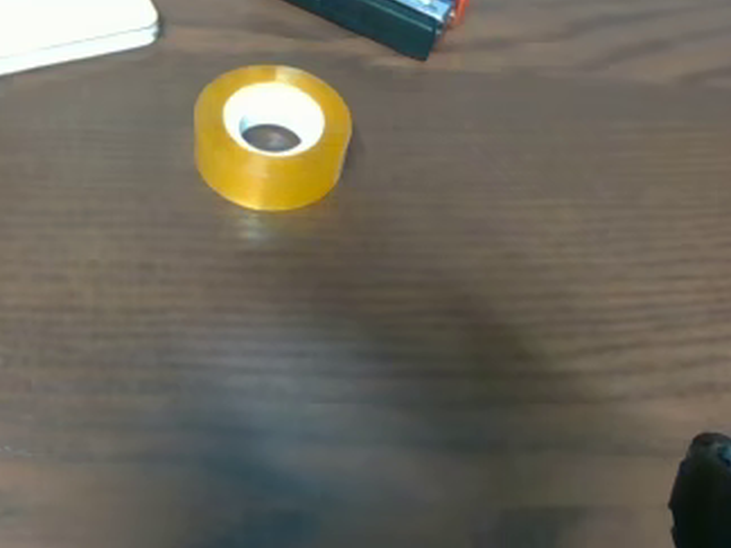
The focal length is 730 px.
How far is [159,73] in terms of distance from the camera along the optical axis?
280mm

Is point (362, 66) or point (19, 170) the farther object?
point (362, 66)

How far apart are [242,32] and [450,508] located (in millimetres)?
204

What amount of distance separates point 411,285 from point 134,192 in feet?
0.328

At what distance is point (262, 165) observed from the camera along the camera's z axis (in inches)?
9.36

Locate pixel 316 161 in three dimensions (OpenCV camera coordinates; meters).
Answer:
(-0.017, -0.038, 0.243)

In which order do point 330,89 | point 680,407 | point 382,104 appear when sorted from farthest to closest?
point 382,104, point 330,89, point 680,407

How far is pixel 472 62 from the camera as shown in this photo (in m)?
0.312

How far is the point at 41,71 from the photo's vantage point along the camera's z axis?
27.0 centimetres

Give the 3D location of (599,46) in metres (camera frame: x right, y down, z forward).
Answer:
(0.105, -0.103, 0.333)

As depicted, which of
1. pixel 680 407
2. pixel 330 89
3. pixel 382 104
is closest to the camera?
pixel 680 407

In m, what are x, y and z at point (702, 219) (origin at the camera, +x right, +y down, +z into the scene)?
(0.127, -0.021, 0.284)

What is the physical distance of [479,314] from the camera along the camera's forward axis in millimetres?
245

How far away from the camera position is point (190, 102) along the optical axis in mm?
274

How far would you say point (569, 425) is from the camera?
0.229 metres

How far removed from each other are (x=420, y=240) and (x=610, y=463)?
3.61 inches

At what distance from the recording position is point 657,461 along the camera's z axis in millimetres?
228

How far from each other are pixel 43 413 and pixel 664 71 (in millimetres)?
288

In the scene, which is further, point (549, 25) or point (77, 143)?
point (549, 25)

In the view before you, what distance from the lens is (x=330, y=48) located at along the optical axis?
30.3 cm

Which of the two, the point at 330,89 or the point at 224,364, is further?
the point at 330,89

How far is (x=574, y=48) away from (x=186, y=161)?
0.183 metres

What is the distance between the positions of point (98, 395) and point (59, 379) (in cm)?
1.2
